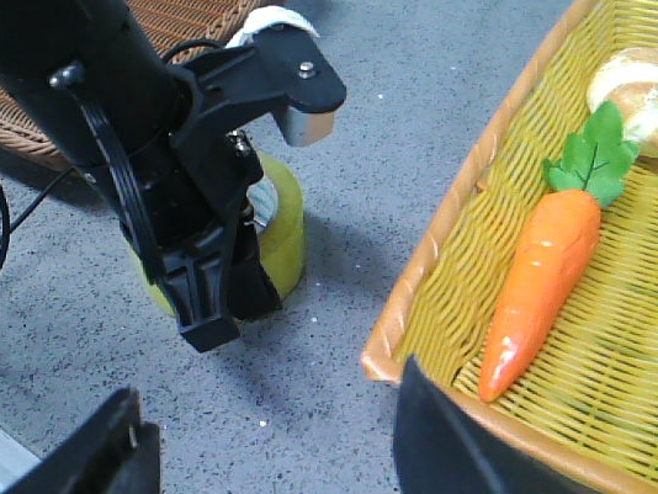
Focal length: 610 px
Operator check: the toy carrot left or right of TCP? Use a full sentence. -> To line up with the toy carrot, the gripper must shift right.
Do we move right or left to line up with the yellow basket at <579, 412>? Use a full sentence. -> In the photo, the yellow basket at <579, 412> is found to the right of the gripper.
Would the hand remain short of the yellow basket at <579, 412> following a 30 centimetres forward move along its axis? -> No
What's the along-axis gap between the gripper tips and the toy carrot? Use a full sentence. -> The approach depth from the fingertips to the toy carrot is about 21.9 centimetres.
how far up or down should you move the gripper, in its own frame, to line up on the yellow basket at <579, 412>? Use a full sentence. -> The TCP, moving up or down in the gripper's frame to center on the yellow basket at <579, 412>, needs to go 10.6 centimetres down.
